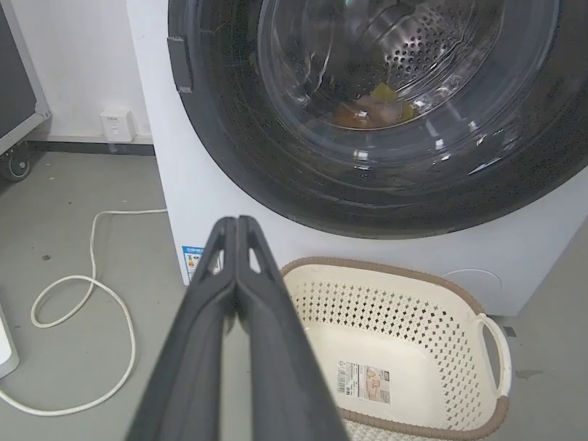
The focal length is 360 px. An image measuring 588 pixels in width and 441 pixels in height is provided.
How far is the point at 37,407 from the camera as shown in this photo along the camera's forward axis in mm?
527

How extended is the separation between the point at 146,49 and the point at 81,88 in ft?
2.624

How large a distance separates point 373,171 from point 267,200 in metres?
0.146

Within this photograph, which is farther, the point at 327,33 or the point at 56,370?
the point at 56,370

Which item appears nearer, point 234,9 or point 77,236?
point 234,9

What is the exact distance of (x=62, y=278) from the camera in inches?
27.78

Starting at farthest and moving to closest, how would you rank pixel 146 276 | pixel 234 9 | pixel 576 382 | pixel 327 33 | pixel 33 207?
1. pixel 33 207
2. pixel 146 276
3. pixel 576 382
4. pixel 327 33
5. pixel 234 9

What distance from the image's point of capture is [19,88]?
0.912 metres

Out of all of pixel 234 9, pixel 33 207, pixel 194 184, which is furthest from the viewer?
pixel 33 207

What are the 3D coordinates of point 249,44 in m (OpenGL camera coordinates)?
(-0.052, 0.206, -0.403)

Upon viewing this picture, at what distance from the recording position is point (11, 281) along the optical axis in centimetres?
71.7

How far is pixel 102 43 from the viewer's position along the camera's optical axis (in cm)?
91.0

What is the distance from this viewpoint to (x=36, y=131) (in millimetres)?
1101

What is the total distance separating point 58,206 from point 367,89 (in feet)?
2.946

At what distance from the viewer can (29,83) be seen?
3.122 feet

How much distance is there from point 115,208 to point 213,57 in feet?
2.252

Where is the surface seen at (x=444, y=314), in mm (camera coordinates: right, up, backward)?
(230, -147, -593)

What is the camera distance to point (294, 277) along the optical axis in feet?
1.963

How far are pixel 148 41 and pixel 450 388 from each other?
63.7 cm

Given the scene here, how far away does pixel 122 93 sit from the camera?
1008 mm

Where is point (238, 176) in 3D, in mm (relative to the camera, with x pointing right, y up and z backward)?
(-75, 58, -472)

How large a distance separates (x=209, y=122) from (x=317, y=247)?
277mm
